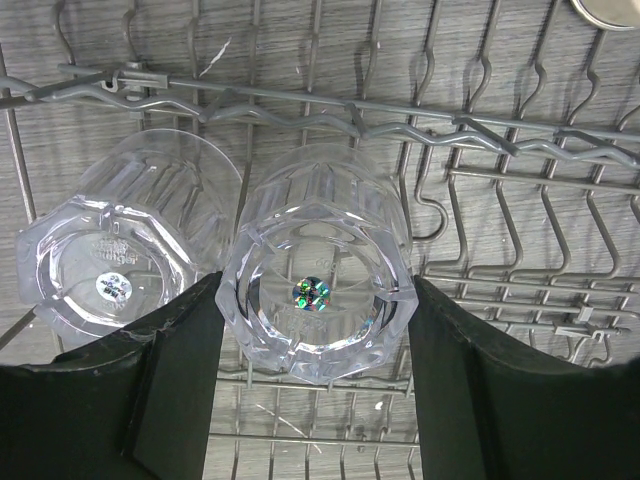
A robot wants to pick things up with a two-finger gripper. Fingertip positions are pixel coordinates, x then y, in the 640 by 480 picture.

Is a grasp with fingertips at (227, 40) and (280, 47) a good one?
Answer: Yes

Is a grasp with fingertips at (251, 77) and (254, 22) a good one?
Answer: No

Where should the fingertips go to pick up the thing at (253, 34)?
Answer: [[226, 38], [279, 50]]

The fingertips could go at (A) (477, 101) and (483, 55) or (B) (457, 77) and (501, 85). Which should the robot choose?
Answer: B

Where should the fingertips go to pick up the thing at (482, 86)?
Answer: [[455, 76], [502, 86]]

